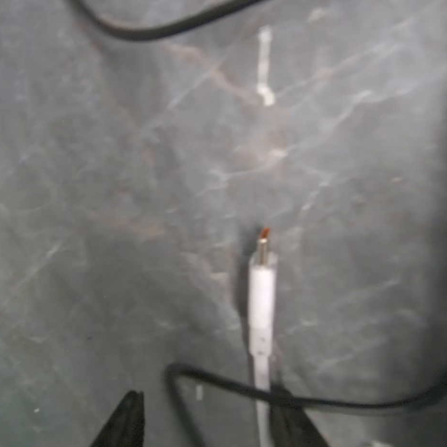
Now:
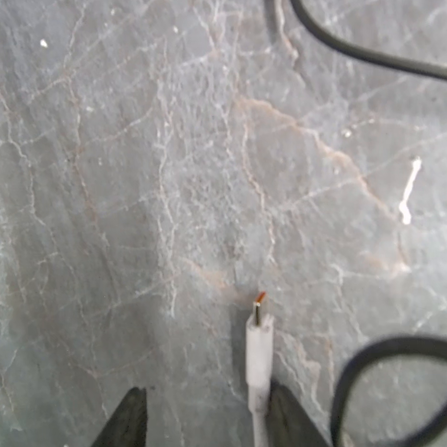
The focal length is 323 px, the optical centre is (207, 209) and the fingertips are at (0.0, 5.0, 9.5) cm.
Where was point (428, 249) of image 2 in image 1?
[296, 126]
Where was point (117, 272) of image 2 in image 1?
[25, 238]
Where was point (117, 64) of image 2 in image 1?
out of view
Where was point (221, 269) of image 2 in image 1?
[113, 207]
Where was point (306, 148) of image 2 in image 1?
[155, 53]
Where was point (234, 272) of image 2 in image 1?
[126, 206]
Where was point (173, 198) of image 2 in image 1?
[50, 147]
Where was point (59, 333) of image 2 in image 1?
out of view
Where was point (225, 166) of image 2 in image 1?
[86, 98]
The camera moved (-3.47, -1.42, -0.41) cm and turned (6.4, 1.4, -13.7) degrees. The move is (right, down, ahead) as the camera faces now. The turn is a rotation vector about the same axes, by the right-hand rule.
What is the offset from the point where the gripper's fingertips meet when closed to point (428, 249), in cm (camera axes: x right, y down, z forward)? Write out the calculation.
Match in image 1: (296, 126)
Lens distortion: small
With the camera's turn undone = (296, 126) rotated by (-6.4, -1.4, 13.7) degrees = (299, 185)
Shift in x = 299 − 428 = -129 px
Pixels from centre = 299 − 207 = 92 px
Depth = (focal length × move right − pixels from centre × move ahead) / shift = (323 × (-3.47) − 92 × (-0.41)) / (-129) = (-1120.81 − (-37.72)) / (-129) = -1083.09 / (-129) = 8.4 cm
Right of the camera = (x − centre x) × depth / focal length = (428 − 207) × 8.4 / 323 = 5.7 cm
Down from the camera = (y − centre y) × depth / focal length = (249 − 209) × 8.4 / 323 = 1.0 cm
Offset = (right, down, depth) − fingertips = (5.7, 1.0, 8.4) − (0.0, 5.0, 9.5) = (5.7, -4.0, -1.1) cm
Between the fingers? no
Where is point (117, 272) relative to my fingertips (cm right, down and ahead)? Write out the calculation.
Match in image 1: (25, 238)
Lens distortion: small
With the camera's turn undone = (25, 238) rotated by (-6.4, -1.4, 13.7) degrees = (7, 229)
Shift in x = 7 − 117 = -110 px
Pixels from centre = 7 − 207 = -200 px
Depth = (focal length × move right − pixels from centre × move ahead) / shift = (323 × (-3.47) − (-200) × (-0.41)) / (-110) = (-1120.81 − 82) / (-110) = -1202.81 / (-110) = 10.9 cm
Right of the camera = (x − centre x) × depth / focal length = (117 − 207) × 10.9 / 323 = -3.0 cm
Down from the camera = (y − centre y) × depth / focal length = (272 − 209) × 10.9 / 323 = 2.1 cm
Offset = (right, down, depth) − fingertips = (-3.0, 2.1, 10.9) − (0.0, 5.0, 9.5) = (-3.0, -2.9, 1.4) cm
Between the fingers? no
